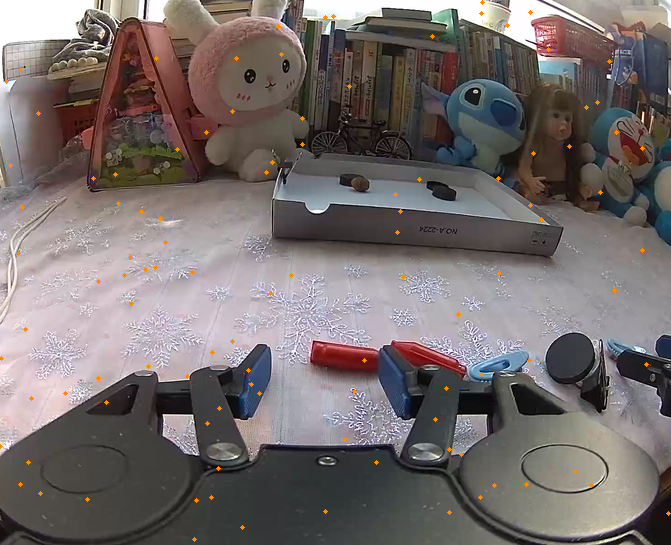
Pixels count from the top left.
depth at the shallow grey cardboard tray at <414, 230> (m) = 0.30
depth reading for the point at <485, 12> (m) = 0.56
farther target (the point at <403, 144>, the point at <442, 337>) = point at <403, 144>
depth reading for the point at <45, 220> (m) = 0.30
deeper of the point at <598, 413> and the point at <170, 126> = point at <170, 126>
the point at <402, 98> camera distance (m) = 0.58
